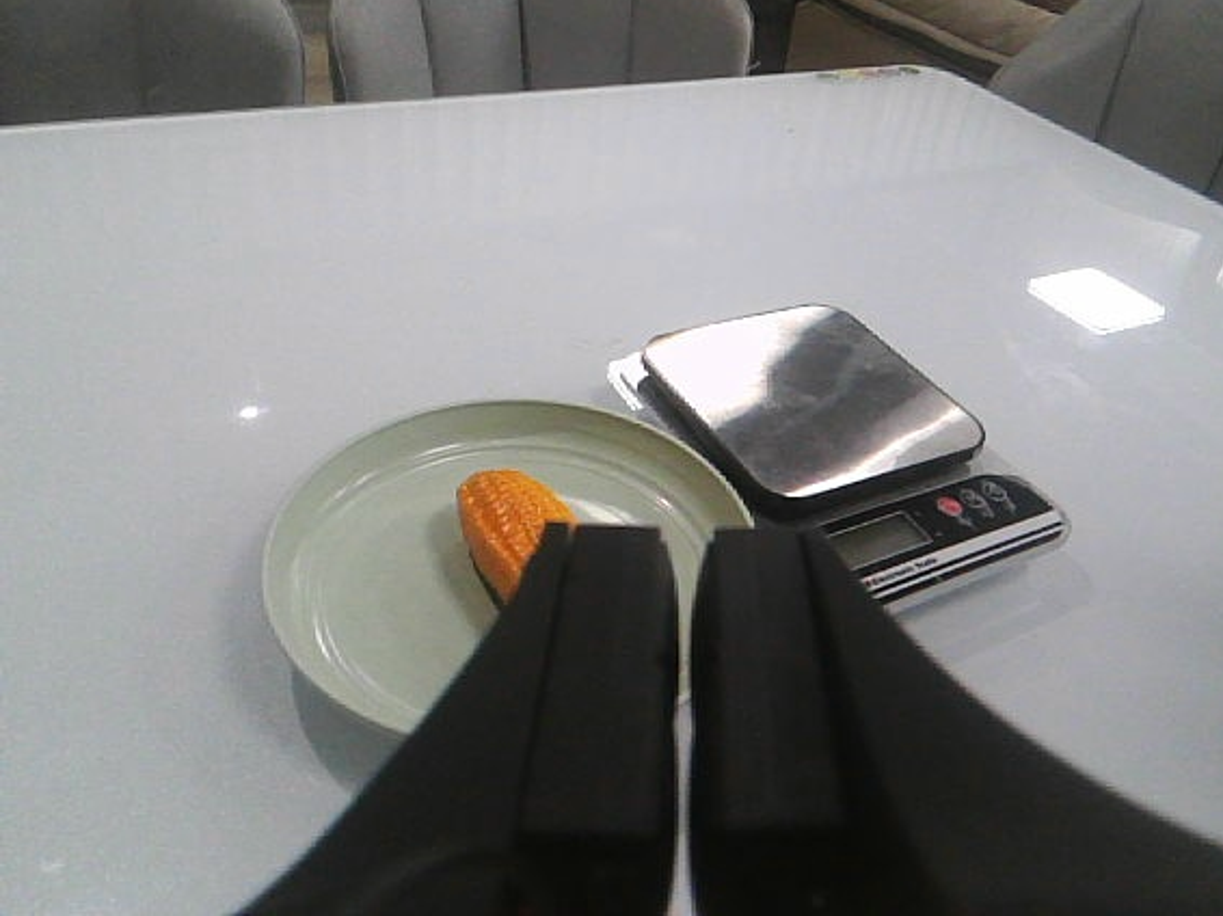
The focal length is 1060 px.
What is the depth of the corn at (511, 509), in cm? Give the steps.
Actual span ≈ 4.1 cm
Endpoints: (473, 556), (536, 480)
Span in pixels = sqrt((536 - 473)^2 + (556 - 480)^2) = 99 px
Distance = focal length * actual span / span in pixels = 1060 * 4.1 / 99 = 43.9 cm
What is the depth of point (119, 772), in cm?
35.7
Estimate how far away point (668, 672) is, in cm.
9.2
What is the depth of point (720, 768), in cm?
8.2
